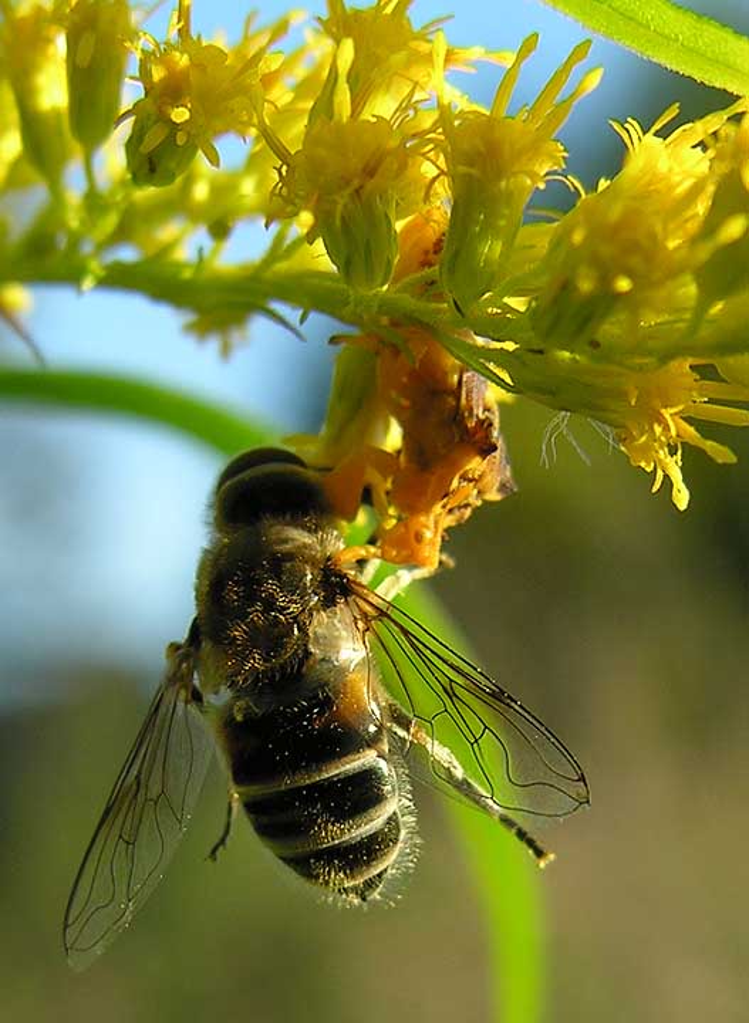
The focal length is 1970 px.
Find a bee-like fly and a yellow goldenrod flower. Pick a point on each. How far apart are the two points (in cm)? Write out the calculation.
Bee-like fly: at (307, 718), depth ≈ 5.2 cm
Yellow goldenrod flower: at (499, 169), depth ≈ 4.2 cm
Offset across the image ≈ 1.3 cm
Depth offset = 5.2 - 4.2 = 1.0 cm
Straight-line distance = √(offset across the image² + depth offset²) = √(1.3² + 1.0²) = 1.6 cm
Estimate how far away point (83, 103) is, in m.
0.049
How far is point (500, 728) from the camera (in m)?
0.048
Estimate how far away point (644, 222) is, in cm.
4.0
